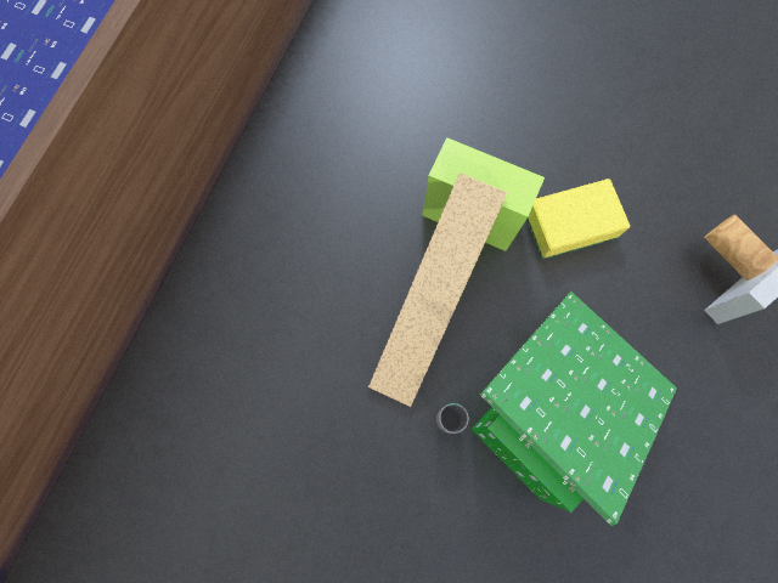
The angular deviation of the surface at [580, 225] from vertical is 90 deg.
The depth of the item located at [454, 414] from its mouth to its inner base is 2.0 inches.
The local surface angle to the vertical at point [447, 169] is 90 deg.
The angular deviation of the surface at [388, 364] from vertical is 63 deg.
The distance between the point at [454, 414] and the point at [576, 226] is 10.4 inches.
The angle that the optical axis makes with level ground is 75 deg.
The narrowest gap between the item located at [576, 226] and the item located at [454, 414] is 8.4 inches.
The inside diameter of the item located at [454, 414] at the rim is 1.1 inches.
